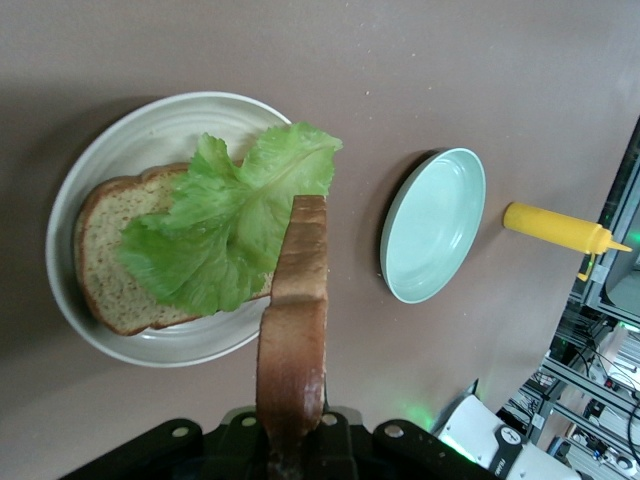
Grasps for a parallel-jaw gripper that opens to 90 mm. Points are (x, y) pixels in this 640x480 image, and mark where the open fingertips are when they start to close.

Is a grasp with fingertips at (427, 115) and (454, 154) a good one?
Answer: No

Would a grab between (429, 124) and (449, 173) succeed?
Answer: No

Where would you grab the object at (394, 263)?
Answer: [[387, 188], [420, 216]]

